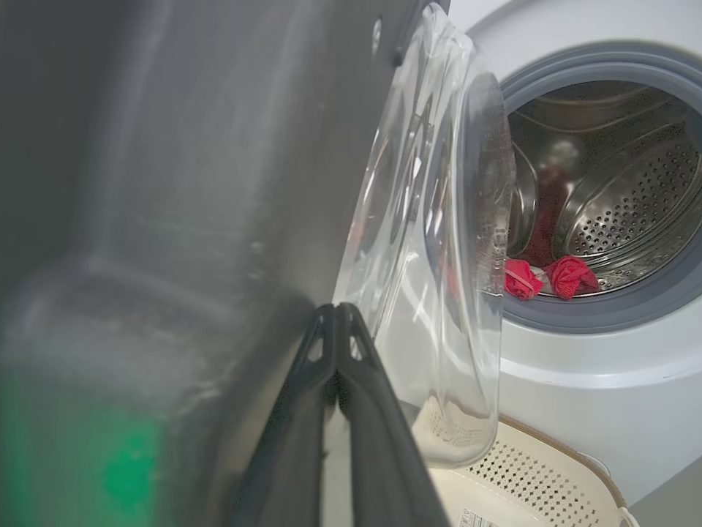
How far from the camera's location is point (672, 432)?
47.0 cm

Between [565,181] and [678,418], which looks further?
[565,181]

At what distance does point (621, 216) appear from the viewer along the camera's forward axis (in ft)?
2.275

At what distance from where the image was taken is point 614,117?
2.085ft

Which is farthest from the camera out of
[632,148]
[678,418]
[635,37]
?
[632,148]

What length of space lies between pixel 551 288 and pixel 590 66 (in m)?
0.307

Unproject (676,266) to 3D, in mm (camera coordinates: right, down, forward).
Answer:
(391, 3, 426)

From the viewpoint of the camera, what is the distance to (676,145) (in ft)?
2.016

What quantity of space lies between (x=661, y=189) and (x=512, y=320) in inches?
16.08

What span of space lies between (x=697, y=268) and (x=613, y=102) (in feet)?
1.206

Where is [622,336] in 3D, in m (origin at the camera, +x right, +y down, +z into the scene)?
(0.359, 0.096, 0.466)

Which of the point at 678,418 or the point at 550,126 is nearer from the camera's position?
the point at 678,418

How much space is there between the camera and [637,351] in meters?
0.463

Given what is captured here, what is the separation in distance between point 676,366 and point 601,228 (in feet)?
1.145

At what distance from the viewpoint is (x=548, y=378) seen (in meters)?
0.519

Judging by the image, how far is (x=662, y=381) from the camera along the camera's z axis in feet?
1.466

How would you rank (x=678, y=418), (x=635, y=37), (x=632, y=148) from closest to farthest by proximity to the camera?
(x=635, y=37), (x=678, y=418), (x=632, y=148)

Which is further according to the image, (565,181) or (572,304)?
(565,181)

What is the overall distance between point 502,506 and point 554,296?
369 mm

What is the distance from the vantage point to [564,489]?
546mm

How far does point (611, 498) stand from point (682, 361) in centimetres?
22.3

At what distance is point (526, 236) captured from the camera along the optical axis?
805mm

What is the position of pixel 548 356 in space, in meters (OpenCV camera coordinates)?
(0.290, 0.138, 0.520)
